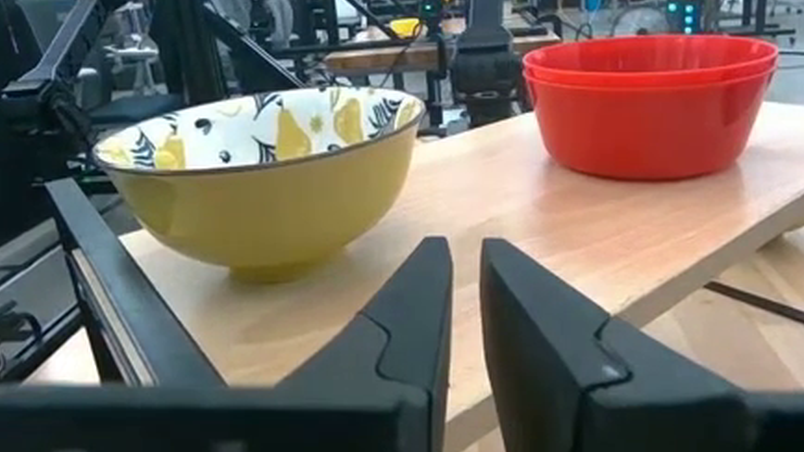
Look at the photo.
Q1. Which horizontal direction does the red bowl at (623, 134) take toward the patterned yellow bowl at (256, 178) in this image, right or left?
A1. left

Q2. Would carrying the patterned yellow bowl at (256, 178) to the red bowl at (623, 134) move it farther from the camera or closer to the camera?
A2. farther

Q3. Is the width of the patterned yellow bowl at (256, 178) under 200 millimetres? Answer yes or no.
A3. yes

